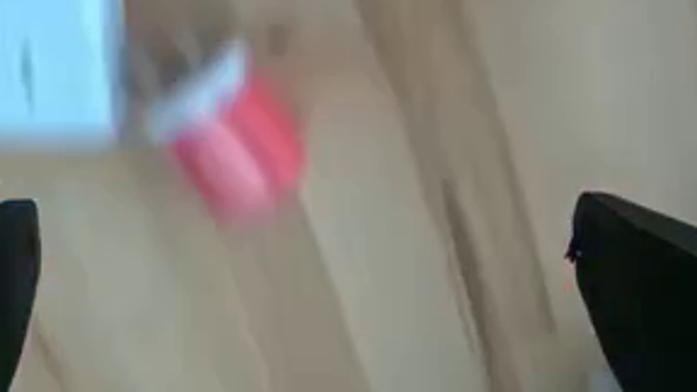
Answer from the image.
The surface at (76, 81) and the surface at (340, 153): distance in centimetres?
7.6
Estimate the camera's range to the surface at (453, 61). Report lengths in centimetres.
21.2
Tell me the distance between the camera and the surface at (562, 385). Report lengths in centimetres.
25.8
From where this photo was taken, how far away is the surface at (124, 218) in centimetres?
23.2
